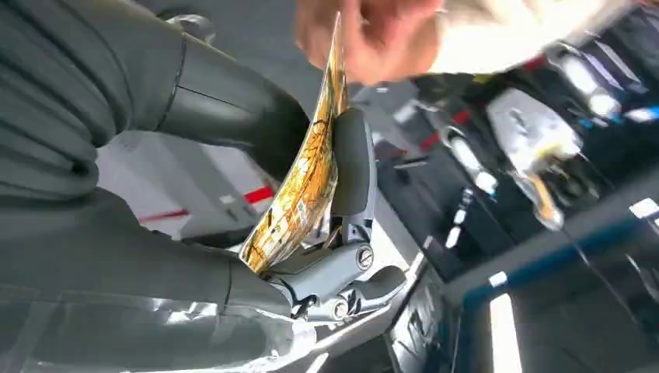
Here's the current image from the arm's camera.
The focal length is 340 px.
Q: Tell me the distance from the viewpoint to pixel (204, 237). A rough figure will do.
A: Looks like 107 cm.
